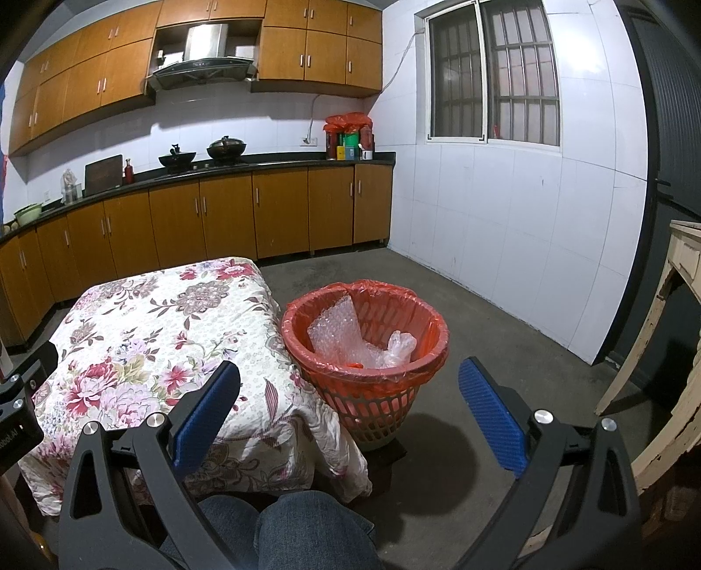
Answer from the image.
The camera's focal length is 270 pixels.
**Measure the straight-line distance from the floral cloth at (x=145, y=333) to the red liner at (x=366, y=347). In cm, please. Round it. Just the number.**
44

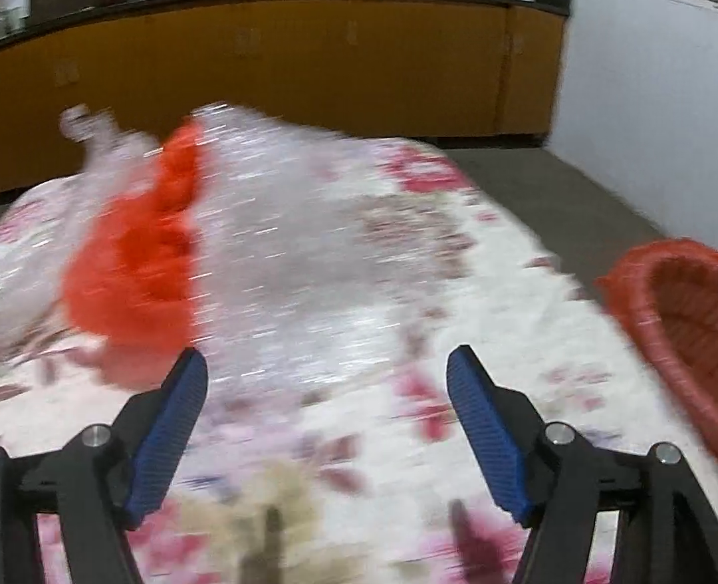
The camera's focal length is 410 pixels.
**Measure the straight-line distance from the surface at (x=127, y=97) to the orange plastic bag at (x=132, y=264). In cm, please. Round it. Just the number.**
152

